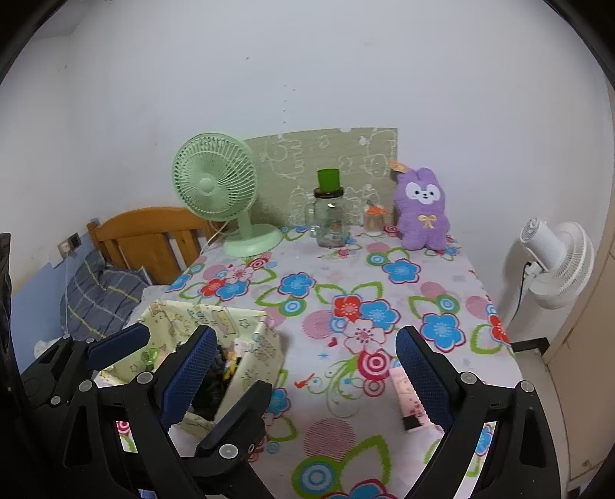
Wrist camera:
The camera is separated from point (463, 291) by 38.2 cm.
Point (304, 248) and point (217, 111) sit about 49.8 cm from each other.
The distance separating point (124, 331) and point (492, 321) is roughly 48.8 cm.
